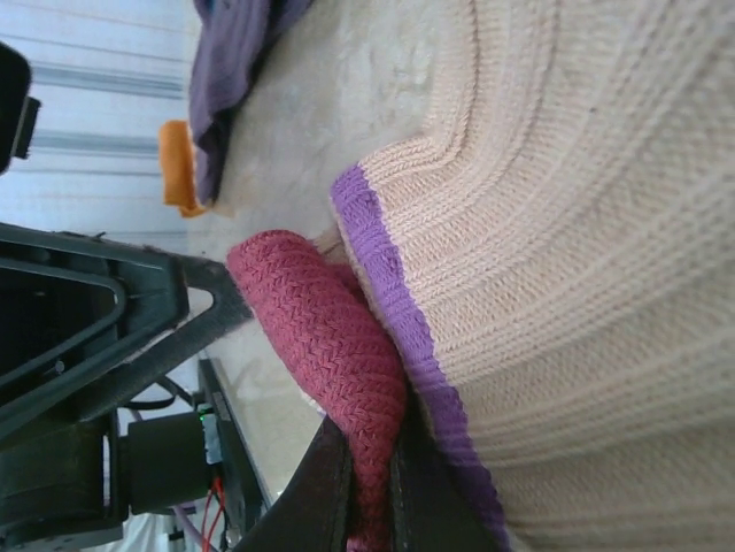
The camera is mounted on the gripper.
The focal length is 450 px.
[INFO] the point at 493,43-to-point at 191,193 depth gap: 271 millimetres
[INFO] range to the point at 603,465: 61 millimetres
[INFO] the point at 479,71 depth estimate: 75 millimetres
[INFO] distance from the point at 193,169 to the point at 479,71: 309 millimetres
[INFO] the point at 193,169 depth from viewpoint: 342 millimetres
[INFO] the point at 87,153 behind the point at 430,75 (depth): 438 millimetres
